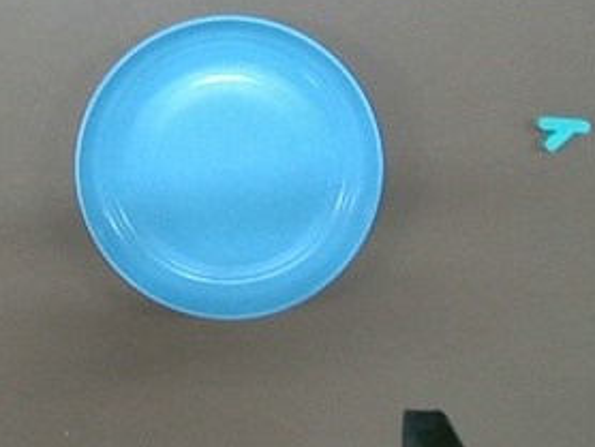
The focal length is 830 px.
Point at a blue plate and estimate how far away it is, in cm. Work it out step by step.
Position in the image: (232, 140)
Opposite edges: (75, 167), (382, 167)
Span in the image = 382 - 75 = 307 px
Physical span: about 19.7 cm
Distance = focal length * physical span / span in the image = 830 * 19.7 / 307 = 53.3 cm
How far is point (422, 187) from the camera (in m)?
0.561
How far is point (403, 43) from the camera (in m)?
0.552
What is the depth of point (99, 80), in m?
0.553
